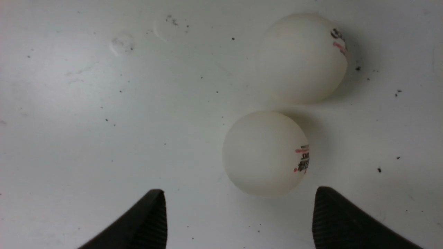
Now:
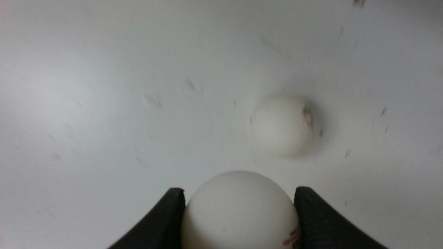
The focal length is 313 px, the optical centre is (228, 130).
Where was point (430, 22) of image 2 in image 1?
out of view
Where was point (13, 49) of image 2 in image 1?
out of view
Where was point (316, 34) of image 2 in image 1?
out of view
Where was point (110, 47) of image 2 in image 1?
out of view
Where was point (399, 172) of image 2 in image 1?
out of view
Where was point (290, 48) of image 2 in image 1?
out of view
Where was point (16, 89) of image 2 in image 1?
out of view
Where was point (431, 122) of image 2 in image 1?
out of view
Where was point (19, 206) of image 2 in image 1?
out of view
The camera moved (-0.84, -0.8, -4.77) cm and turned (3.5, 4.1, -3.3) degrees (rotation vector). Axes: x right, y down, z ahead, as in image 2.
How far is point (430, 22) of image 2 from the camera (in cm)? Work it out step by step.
In image 1: out of view, so can't triangulate
Depth ≈ 20.1 cm
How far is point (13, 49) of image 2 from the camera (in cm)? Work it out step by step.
In image 1: out of view, so can't triangulate
Depth ≈ 20.1 cm
